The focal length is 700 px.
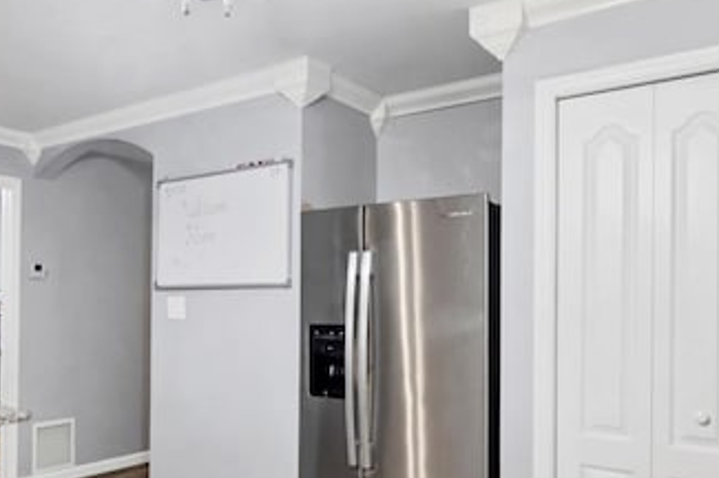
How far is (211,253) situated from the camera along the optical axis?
3.64 metres

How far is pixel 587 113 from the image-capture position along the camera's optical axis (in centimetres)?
275

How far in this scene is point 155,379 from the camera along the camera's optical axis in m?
3.80

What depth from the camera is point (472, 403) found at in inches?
112

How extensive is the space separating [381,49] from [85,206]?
106 inches

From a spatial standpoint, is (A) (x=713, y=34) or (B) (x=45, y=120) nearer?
(A) (x=713, y=34)

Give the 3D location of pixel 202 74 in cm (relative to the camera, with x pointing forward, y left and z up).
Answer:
(347, 80, 82)

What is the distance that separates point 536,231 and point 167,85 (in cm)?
201

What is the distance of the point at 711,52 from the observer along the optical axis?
2575 mm

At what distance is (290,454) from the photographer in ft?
10.8

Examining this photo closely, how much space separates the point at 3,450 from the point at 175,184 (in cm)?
221

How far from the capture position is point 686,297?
255 centimetres

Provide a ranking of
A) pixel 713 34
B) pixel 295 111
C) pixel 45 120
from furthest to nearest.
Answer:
pixel 45 120
pixel 295 111
pixel 713 34

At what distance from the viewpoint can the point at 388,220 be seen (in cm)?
307

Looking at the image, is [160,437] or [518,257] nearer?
[518,257]

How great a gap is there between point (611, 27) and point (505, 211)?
0.72 meters

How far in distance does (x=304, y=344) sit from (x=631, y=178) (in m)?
1.50

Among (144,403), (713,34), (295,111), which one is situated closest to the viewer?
(713,34)

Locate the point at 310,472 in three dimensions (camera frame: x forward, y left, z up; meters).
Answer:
(3.18, 0.23, -1.09)

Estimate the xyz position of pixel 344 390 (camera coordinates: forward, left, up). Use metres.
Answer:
(3.13, 0.08, -0.69)

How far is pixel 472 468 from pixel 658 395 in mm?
716

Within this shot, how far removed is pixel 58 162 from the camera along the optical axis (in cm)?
451

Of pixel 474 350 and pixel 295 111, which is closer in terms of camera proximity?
pixel 474 350
